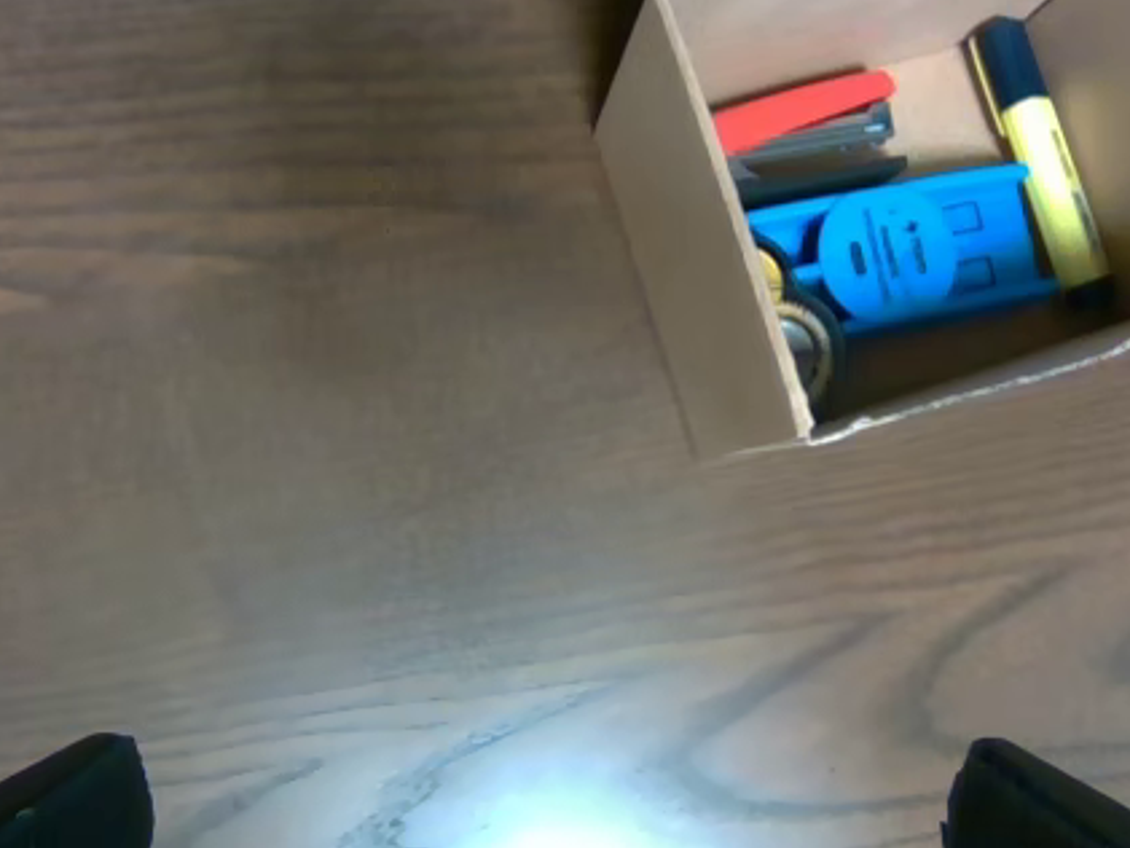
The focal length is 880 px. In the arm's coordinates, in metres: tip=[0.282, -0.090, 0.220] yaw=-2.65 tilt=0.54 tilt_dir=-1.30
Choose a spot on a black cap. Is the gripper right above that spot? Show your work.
Black cap: pixel (1002, 38)
Going straight down, the gripper lands at: (454, 615)
Error right in the image ≈ 0.208 m
Error up in the image ≈ 0.225 m
Image right, in the arm's axes = (cos(yaw), sin(yaw)) = (cos(-2.65), sin(-2.65)) = (-0.882, -0.472)
Image up, in the arm's axes = (-sin(yaw), cos(yaw)) = (0.472, -0.882)
Move = error right × image right + error up × image up = 0.208 × (-0.882, -0.472) + 0.225 × (0.472, -0.882) = (-0.077, -0.297) m
New position = tip + move = (0.282, -0.090) + (-0.077, -0.297) = (0.205, -0.387) m
Distance to move = √((-0.077)² + (-0.297)²) = 0.307 m
Lined up (within 0.02 m)? 0.307 ≥ 0.02, so no
